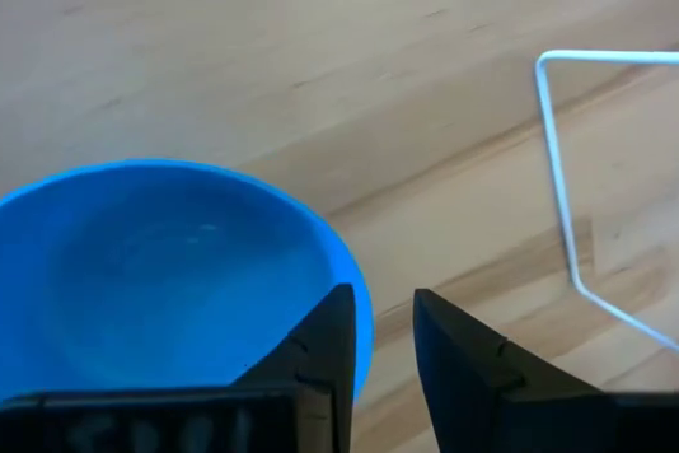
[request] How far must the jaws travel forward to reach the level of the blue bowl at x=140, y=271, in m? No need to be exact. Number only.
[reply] 0.03
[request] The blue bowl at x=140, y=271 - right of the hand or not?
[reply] no
